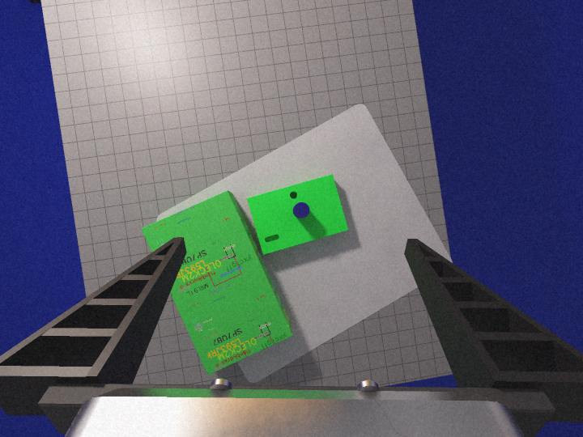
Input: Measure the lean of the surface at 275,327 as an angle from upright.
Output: Around 90°
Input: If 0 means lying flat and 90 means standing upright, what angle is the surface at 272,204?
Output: Around 0°
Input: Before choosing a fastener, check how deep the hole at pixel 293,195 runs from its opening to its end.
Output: Around 1.9 centimetres
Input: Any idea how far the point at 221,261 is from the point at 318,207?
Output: Around 17.6 centimetres
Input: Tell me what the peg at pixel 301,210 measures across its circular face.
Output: Around 2.5 centimetres
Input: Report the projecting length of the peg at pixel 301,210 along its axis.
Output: Around 2.9 centimetres
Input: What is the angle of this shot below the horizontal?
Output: Around 87°
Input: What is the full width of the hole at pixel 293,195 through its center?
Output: Around 1.2 centimetres
